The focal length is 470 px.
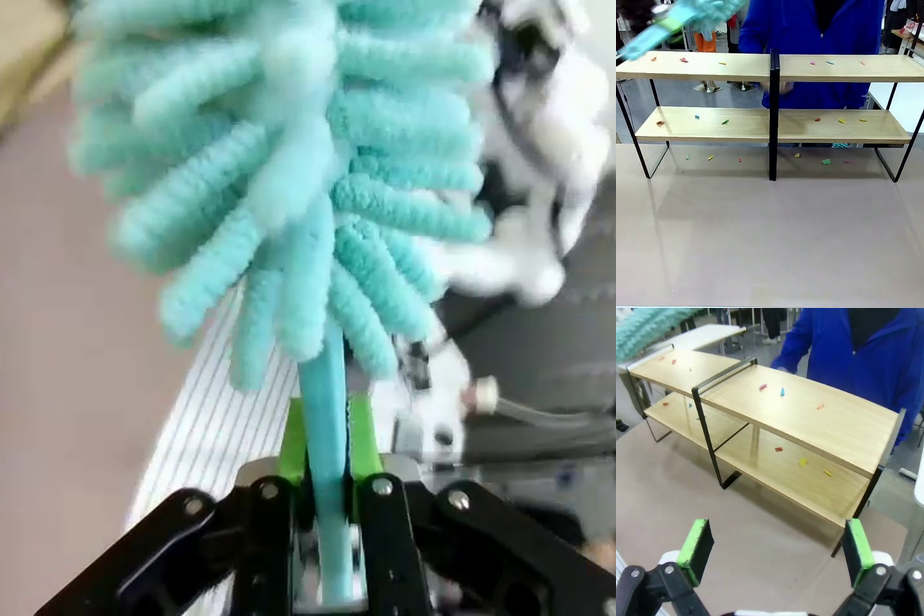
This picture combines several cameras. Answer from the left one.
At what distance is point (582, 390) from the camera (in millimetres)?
2478

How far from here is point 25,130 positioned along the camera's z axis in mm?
497

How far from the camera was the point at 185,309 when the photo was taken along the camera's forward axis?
0.276ft

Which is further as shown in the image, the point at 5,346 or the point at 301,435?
the point at 5,346

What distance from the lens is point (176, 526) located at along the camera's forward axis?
0.091 m

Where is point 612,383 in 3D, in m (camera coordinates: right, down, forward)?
(1.838, 0.451, 2.371)

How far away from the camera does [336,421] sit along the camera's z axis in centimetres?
11.4

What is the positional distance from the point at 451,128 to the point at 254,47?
0.140 ft

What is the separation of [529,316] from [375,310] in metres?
3.298

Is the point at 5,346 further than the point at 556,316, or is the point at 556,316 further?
the point at 556,316

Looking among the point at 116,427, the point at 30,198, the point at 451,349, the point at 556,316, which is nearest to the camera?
the point at 30,198

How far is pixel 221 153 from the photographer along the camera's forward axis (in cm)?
8.3

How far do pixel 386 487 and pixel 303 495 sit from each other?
0.078 feet

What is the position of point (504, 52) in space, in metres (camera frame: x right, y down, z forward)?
(0.260, -0.349, 0.526)

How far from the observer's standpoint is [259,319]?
0.316ft

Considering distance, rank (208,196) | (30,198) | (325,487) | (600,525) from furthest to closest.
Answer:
(600,525) → (30,198) → (325,487) → (208,196)

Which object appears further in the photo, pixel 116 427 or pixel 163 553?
pixel 116 427

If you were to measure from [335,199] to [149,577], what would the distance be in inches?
3.40

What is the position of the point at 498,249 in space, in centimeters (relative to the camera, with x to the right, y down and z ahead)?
(40.4, -12.6, 92.9)

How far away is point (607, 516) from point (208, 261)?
8.846 ft

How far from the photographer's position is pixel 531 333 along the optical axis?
2923 millimetres

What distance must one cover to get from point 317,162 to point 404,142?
21 millimetres

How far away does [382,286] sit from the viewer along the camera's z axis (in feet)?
0.326
